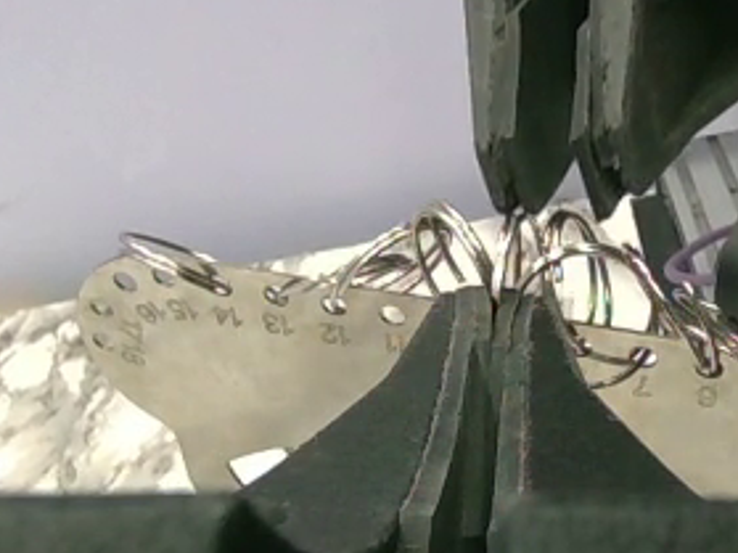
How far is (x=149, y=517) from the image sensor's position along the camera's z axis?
3.6cm

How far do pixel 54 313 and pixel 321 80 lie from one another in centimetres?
26.8

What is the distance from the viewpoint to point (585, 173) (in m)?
0.15

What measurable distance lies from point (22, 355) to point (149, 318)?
0.64m

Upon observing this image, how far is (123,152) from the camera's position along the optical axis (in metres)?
0.79

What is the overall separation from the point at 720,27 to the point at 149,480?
515 mm

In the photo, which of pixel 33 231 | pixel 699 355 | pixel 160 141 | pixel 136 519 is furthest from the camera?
pixel 33 231

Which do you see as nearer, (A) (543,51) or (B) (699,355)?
(B) (699,355)

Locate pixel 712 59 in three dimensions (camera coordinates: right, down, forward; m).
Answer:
(0.065, -0.041, 0.187)

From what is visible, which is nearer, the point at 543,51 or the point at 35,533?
the point at 35,533

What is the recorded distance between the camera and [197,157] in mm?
791

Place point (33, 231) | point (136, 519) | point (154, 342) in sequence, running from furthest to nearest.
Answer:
point (33, 231)
point (154, 342)
point (136, 519)

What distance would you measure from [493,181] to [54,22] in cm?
63.5

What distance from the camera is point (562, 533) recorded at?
0.110 ft

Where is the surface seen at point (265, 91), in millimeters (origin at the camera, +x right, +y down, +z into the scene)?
(-72, -133, 756)

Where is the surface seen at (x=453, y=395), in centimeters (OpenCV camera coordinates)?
(0.9, 1.2, 10.4)

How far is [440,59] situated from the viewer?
73.0 cm

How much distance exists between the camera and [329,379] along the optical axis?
17.8 cm

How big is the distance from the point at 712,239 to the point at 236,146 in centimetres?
35.1

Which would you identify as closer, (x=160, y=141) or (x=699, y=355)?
(x=699, y=355)

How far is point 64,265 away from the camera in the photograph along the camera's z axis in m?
0.85

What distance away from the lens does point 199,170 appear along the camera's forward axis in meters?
0.80
